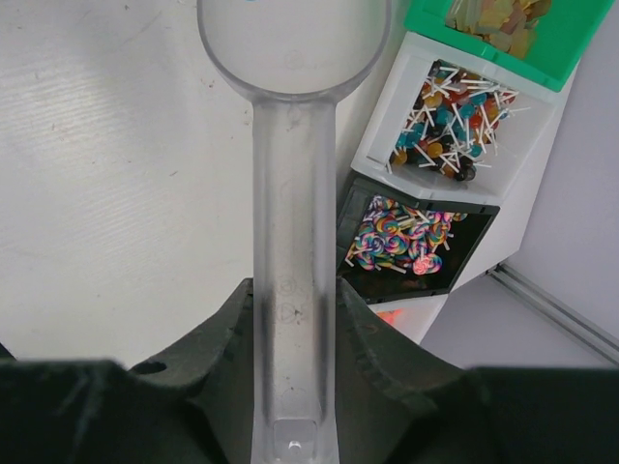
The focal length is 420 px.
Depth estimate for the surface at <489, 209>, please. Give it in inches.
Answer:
~17.6 inches.
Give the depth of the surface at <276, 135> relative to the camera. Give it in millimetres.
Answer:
~121 millimetres.
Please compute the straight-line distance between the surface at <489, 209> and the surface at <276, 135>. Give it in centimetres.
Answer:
~38.3 centimetres.
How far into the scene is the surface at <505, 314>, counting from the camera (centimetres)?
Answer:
~72.2 centimetres.
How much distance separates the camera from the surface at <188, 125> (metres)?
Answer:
~0.311 metres.
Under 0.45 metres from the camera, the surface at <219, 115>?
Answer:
Yes.
